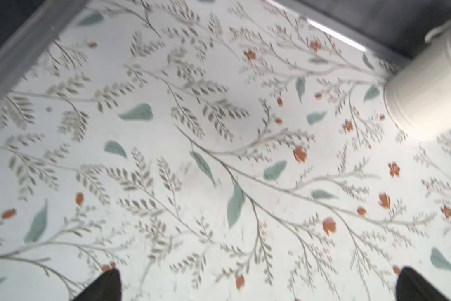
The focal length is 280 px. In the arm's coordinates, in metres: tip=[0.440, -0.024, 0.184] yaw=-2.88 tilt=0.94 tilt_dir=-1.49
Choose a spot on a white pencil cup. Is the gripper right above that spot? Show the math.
White pencil cup: at (447, 93)
Spot straight below the gripper: (209, 277)
Offset right in the picture ≈ 0.224 m
Offset up in the picture ≈ 0.154 m
Picture right, in the arm's axes = (cos(yaw), sin(yaw)) = (cos(-2.88), sin(-2.88)) = (-0.966, -0.259)
Picture up, in the arm's axes = (-sin(yaw), cos(yaw)) = (0.259, -0.966)
Move = offset right × picture right + offset up × picture up = 0.224 × (-0.966, -0.259) + 0.154 × (0.259, -0.966) = (-0.176, -0.207) m
Target = tip + move = (0.440, -0.024) + (-0.176, -0.207) = (0.264, -0.231) m
Distance to move = √((-0.176)² + (-0.207)²) = 0.272 m
Lined up (within 0.02 m)? 0.272 ≥ 0.02, so no
